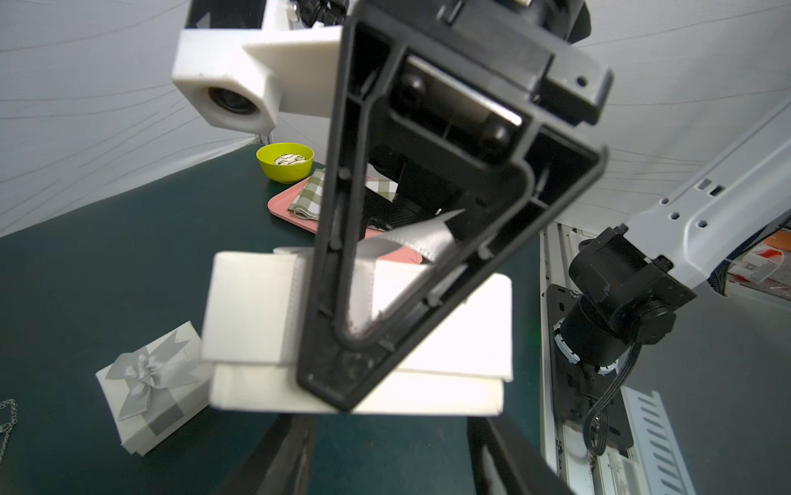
Question: The gripper must shift which way to line up with the white ribboned box at (x=177, y=403), left or right?
Answer: I'm going with left.

Question: The gripper must shift which way to line up with the smaller bow box at (x=155, y=382), left or right?
Answer: I'm going with left.

Question: How far ahead of the fingertips is the smaller bow box at (x=155, y=382), measured along the gripper's pointing direction in meters? No need to be exact.
Answer: It's 0.10m.

